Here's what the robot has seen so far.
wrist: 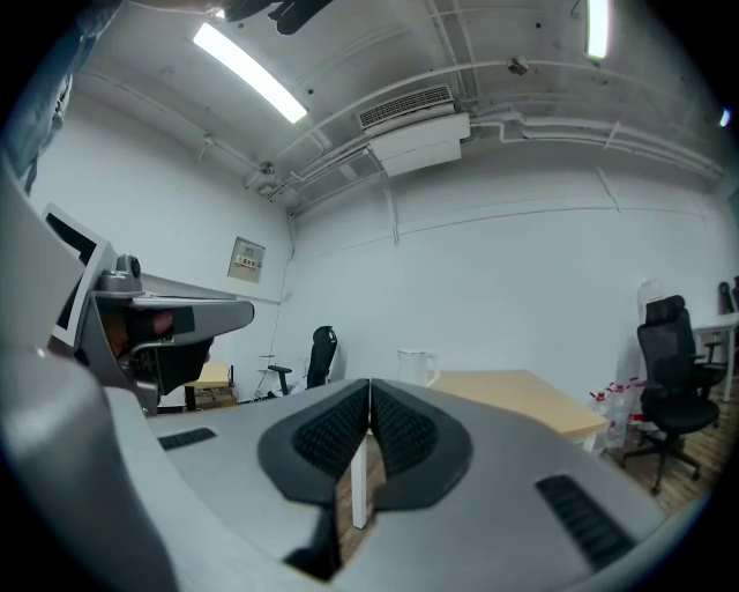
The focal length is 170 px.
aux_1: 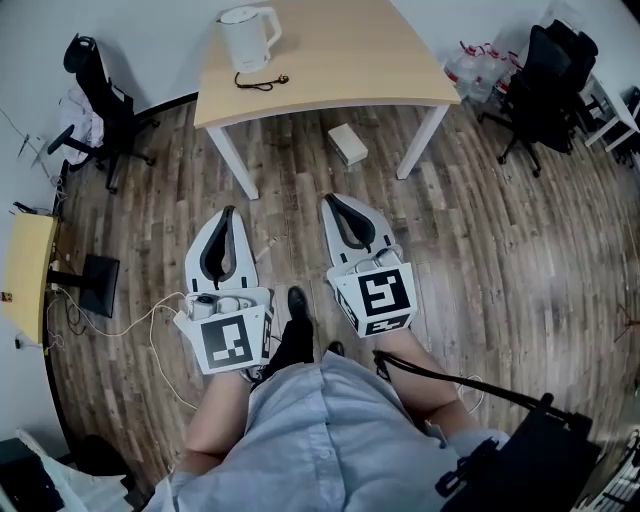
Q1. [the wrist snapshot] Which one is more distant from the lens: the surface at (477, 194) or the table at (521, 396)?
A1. The surface at (477, 194).

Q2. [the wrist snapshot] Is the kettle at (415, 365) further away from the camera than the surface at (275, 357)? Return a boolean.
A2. False

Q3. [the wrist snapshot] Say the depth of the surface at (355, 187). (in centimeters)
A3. 218cm.

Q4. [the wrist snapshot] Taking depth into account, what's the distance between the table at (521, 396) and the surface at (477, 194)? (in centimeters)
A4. 172cm.

